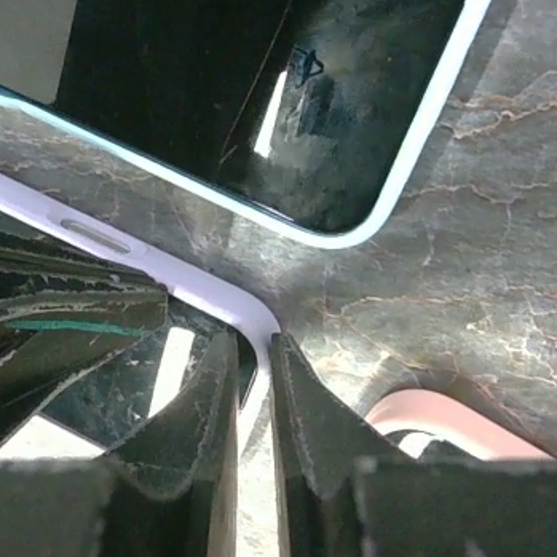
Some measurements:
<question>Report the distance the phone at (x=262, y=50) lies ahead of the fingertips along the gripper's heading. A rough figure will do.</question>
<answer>2 centimeters</answer>
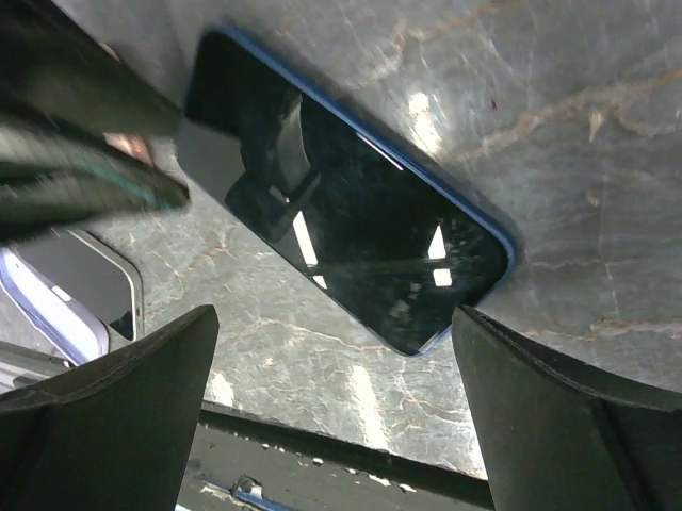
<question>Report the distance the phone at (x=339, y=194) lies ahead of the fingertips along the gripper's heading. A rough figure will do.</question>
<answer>4 centimeters</answer>
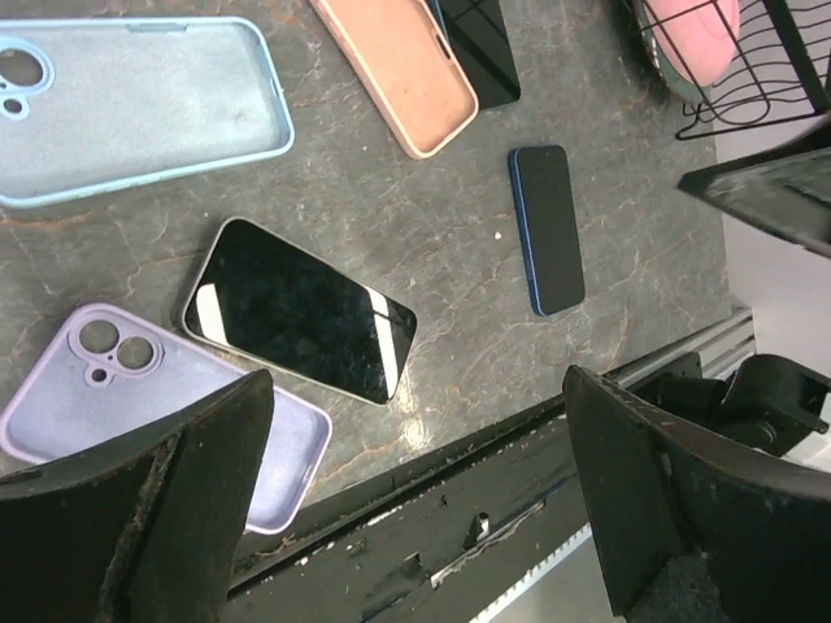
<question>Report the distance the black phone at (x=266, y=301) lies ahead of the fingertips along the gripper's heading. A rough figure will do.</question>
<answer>11 centimeters</answer>
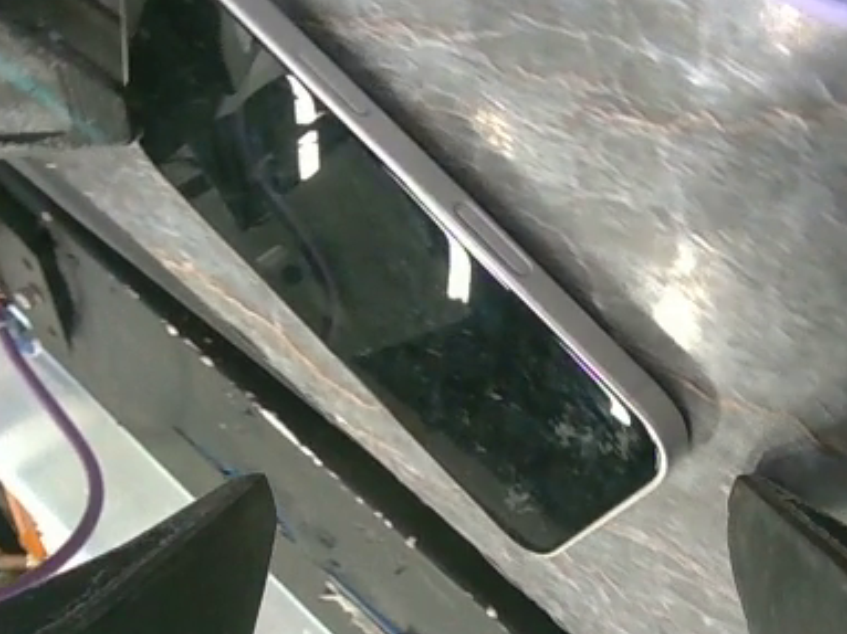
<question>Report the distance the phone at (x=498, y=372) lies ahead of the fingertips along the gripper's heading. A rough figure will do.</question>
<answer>3 centimeters</answer>
